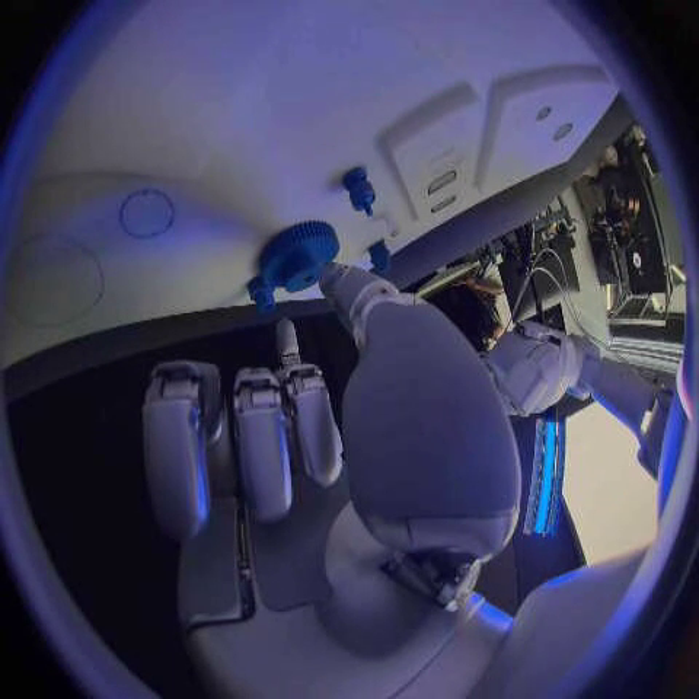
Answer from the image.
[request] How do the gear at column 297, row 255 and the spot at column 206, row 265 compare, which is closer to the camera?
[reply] The spot at column 206, row 265.
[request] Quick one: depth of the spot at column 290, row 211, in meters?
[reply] 0.100 m.
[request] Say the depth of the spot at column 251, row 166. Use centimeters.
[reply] 6.2 cm.
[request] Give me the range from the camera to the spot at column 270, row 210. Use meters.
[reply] 0.090 m.
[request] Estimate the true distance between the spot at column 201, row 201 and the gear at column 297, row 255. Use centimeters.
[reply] 7.1 cm.
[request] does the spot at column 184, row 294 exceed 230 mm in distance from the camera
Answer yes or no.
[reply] No.
